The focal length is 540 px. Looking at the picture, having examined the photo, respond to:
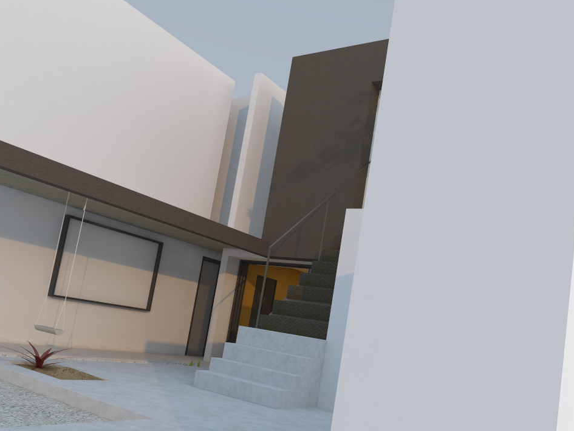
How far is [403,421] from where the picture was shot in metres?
1.16

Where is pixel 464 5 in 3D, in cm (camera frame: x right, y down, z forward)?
(43, -51, 136)

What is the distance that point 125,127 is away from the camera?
30.8 ft

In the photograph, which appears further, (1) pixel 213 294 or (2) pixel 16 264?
(1) pixel 213 294

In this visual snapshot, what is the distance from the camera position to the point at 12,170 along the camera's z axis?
19.3 ft

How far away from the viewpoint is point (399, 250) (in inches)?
50.3

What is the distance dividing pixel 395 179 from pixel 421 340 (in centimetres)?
40

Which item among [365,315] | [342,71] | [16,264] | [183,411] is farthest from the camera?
[342,71]

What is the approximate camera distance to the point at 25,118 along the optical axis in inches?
314

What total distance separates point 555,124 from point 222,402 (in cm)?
446

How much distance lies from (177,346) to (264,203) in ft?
11.0

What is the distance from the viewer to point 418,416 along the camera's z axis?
3.75 feet

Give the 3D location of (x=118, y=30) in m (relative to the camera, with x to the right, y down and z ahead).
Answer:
(-2.80, -3.06, 9.30)

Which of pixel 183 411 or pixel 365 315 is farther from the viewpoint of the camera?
pixel 183 411

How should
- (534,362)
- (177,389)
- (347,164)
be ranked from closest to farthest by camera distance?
(534,362), (177,389), (347,164)

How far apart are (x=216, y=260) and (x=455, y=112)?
10.2m

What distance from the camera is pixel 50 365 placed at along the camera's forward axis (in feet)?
19.2

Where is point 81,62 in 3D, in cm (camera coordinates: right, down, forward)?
(-322, -239, 873)

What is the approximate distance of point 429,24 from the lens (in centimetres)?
140

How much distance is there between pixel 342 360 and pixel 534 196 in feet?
1.88

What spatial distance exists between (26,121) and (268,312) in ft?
19.3

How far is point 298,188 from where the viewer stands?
30.7 ft

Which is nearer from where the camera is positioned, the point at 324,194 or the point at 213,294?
the point at 324,194
